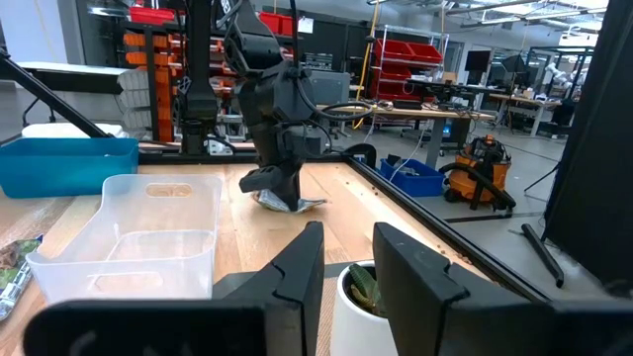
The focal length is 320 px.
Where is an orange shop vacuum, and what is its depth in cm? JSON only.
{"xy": [480, 167], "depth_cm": 263.5}
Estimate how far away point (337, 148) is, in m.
0.864
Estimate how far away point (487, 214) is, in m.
2.655
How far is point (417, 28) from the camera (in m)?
4.984
